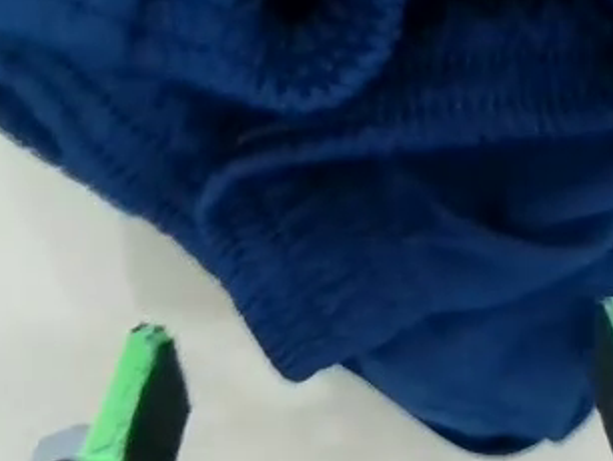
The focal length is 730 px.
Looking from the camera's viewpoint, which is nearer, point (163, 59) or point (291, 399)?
point (163, 59)

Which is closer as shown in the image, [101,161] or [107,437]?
[107,437]

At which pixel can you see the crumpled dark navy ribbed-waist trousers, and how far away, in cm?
(427,15), 11.3 cm

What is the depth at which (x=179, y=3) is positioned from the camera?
0.11m

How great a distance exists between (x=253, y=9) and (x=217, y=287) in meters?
0.10

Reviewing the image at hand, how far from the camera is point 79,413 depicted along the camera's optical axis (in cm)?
22.1

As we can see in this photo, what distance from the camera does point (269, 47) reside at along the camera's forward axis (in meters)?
0.11

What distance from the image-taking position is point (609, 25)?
10.6cm

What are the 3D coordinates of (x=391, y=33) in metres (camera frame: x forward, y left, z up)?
(0.104, -0.012, 0.029)

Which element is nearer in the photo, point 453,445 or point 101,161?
point 101,161

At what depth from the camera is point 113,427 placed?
11.3cm

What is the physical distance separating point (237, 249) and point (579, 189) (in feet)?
0.20

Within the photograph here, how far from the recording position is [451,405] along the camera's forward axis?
162 millimetres

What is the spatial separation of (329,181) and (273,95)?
0.87 inches

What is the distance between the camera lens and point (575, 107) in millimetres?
108

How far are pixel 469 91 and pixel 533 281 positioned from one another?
4.2cm

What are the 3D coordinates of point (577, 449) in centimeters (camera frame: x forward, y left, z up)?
(19.7, -7.8, -6.6)

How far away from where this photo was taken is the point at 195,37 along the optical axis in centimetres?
10.8
